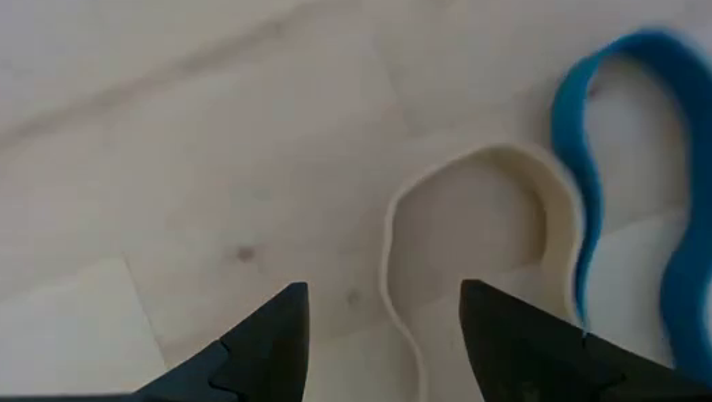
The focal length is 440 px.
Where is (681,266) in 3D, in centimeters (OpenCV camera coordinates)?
(9.4, 1.9, 12.8)

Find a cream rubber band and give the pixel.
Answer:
[473,192]

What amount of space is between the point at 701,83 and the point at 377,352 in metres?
0.119

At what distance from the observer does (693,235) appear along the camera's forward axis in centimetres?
13.0

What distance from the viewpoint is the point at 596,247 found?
0.436 ft

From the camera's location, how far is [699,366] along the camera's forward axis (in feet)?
0.408

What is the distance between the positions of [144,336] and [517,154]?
0.407ft

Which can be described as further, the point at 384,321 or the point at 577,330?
the point at 384,321

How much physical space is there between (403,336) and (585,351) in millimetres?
69

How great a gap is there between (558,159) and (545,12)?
0.045 metres

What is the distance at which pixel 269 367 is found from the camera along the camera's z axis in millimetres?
68

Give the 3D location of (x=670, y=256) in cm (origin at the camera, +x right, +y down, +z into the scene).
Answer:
(9.4, 1.6, 13.3)

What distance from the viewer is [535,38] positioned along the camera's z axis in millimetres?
135

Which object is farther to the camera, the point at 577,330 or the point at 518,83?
the point at 518,83

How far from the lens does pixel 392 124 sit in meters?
0.133

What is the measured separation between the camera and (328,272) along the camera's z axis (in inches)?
5.19

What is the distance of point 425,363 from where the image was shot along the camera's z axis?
5.16 inches
